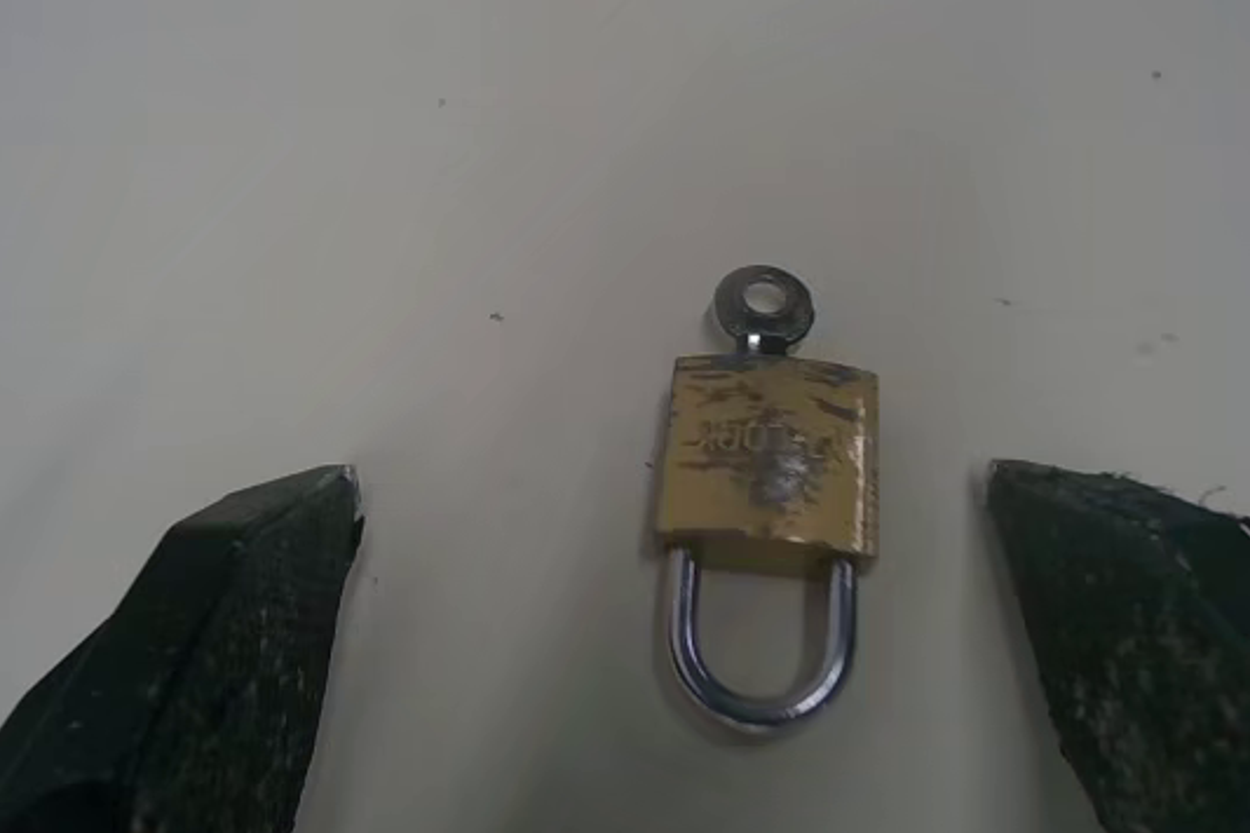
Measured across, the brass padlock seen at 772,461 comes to 2 centimetres.
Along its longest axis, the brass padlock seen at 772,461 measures 5 centimetres.
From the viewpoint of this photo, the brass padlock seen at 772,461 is 9 centimetres away.
